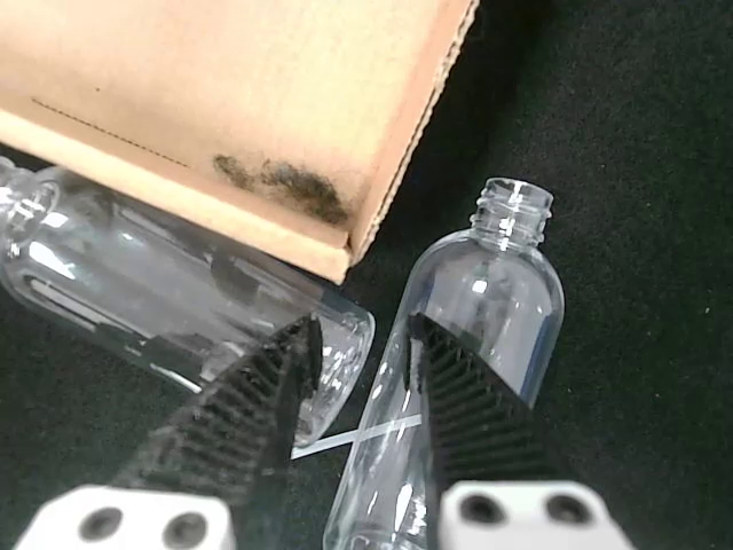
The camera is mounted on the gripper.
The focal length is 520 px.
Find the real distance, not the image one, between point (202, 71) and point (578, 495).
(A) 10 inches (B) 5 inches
B
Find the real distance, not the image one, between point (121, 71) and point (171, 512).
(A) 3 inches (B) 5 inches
B
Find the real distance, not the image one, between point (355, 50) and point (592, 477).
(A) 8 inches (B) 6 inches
B
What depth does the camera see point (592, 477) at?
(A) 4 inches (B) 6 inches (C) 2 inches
B
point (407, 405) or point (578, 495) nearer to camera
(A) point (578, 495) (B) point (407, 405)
A
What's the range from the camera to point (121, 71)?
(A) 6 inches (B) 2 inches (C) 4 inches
A
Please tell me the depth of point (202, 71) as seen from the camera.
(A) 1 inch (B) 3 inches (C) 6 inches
C
